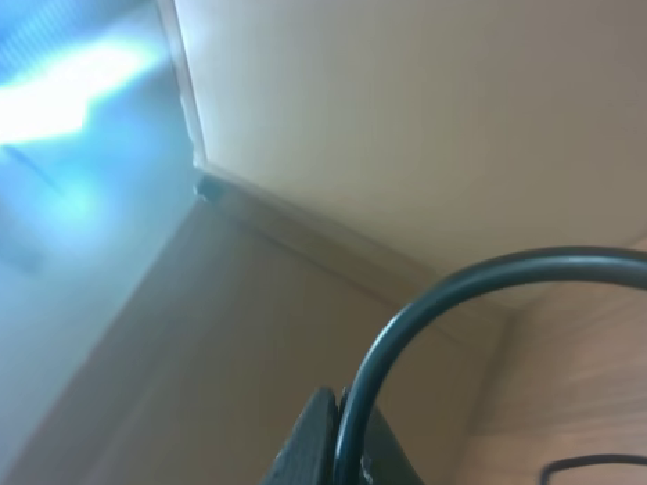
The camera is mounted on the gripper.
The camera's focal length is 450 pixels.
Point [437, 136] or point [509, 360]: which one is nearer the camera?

Should be point [437, 136].

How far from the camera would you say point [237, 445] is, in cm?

Roughly 84.4cm.

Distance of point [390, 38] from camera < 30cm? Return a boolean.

False

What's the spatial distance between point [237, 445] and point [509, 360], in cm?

roughly 53.3cm

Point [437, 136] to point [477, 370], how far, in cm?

Roughly 50.6cm in a straight line.

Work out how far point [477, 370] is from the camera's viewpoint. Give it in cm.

Close to 89.1cm.

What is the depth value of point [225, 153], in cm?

Point [225, 153] sits about 100.7cm away.

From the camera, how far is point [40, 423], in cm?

87.8cm from the camera.

